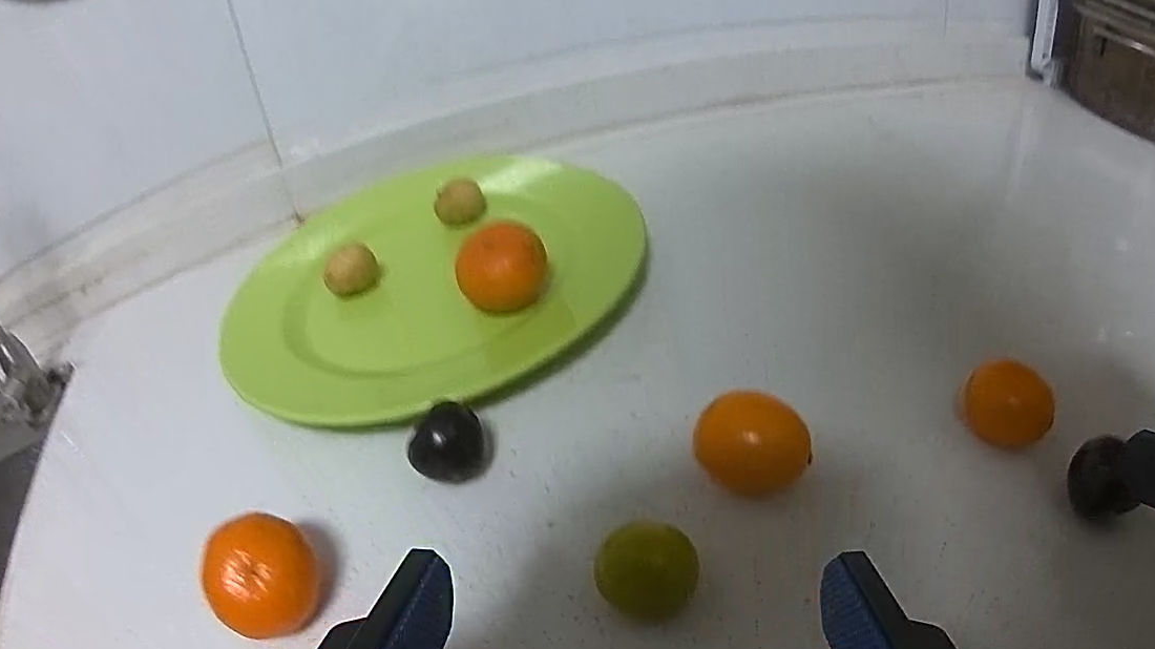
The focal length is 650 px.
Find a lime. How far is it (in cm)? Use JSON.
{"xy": [646, 569], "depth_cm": 16.7}
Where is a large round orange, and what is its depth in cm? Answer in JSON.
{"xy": [261, 573], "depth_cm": 16.1}
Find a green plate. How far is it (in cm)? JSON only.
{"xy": [308, 356], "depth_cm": 26.6}
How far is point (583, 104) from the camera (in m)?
0.423
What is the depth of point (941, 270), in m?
0.290
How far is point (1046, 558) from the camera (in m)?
0.175
